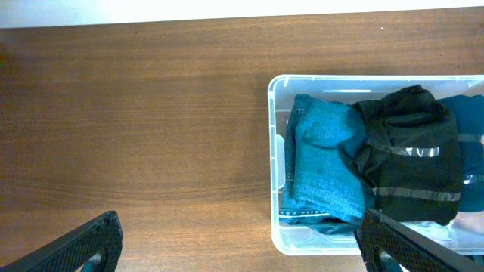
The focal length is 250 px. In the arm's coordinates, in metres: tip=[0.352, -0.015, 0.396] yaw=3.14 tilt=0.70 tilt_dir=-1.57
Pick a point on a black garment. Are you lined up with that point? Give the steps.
Black garment: pixel (411, 122)
Going straight down, the gripper lands at: (241, 202)
Error right in the image ≈ 0.258 m
Error up in the image ≈ 0.124 m
Image right, in the arm's axes = (cos(yaw), sin(yaw)) = (cos(3.14), sin(3.14)) = (-1.000, 0.002)
Image up, in the arm's axes = (-sin(yaw), cos(yaw)) = (-0.002, -1.000)
Move = error right × image right + error up × image up = 0.258 × (-1.000, 0.002) + 0.124 × (-0.002, -1.000) = (-0.258, -0.123) m
Target = tip + move = (0.352, -0.015) + (-0.258, -0.123) = (0.094, -0.138) m
Distance to move = √((-0.258)² + (-0.123)²) = 0.286 m
Lined up (within 0.02 m)? 0.286 ≥ 0.02, so no
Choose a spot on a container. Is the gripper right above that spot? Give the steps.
Container: pixel (346, 89)
Going straight down, the gripper lands at: (241, 202)
Error right in the image ≈ 0.186 m
Error up in the image ≈ 0.199 m
Image right, in the arm's axes = (cos(yaw), sin(yaw)) = (cos(3.14), sin(3.14)) = (-1.000, 0.002)
Image up, in the arm's axes = (-sin(yaw), cos(yaw)) = (-0.002, -1.000)
Move = error right × image right + error up × image up = 0.186 × (-1.000, 0.002) + 0.199 × (-0.002, -1.000) = (-0.186, -0.199) m
Target = tip + move = (0.352, -0.015) + (-0.186, -0.199) = (0.166, -0.214) m
Distance to move = √((-0.186)² + (-0.199)²) = 0.272 m
Lined up (within 0.02 m)? 0.272 ≥ 0.02, so no
